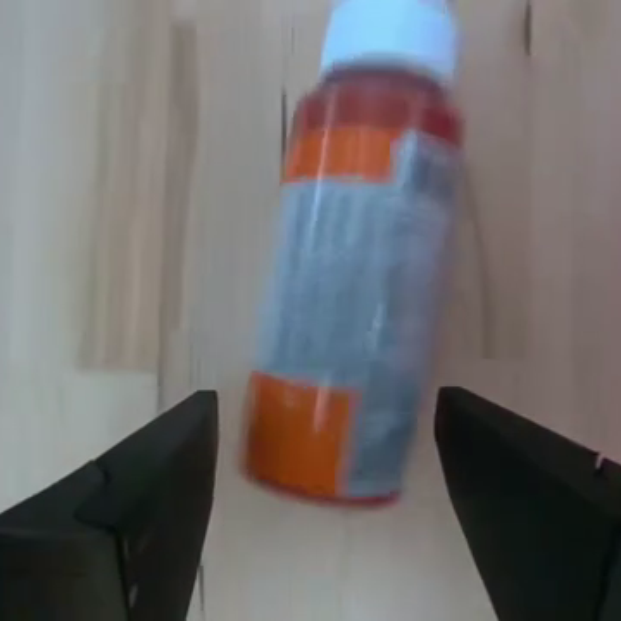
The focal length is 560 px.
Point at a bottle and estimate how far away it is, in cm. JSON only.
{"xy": [338, 378], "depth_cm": 9.6}
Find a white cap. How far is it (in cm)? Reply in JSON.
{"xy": [401, 33], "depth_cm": 10.0}
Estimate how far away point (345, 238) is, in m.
0.10
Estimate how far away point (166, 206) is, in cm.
14.2
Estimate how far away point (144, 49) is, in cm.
14.5
